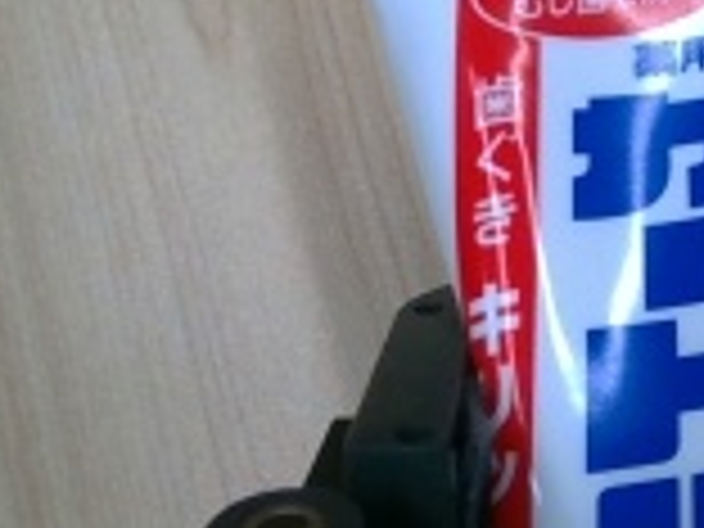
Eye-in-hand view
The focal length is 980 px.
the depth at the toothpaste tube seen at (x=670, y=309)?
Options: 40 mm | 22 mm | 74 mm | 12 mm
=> 74 mm
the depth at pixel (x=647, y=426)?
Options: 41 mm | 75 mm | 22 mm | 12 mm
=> 75 mm
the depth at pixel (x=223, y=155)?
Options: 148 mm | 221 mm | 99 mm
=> 148 mm
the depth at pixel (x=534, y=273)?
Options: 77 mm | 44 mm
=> 77 mm
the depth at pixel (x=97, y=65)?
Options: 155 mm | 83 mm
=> 155 mm
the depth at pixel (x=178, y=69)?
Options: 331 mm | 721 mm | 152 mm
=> 152 mm
